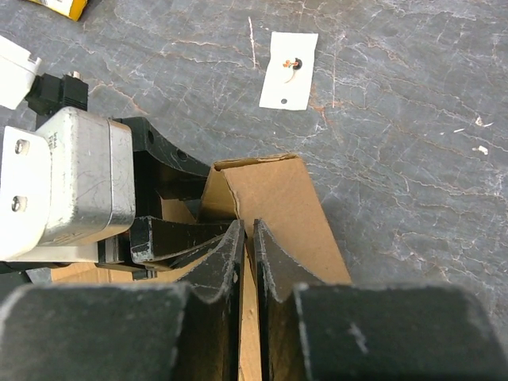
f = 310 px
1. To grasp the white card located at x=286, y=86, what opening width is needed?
0.044 m.
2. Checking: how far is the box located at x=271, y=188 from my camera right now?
0.165 m.
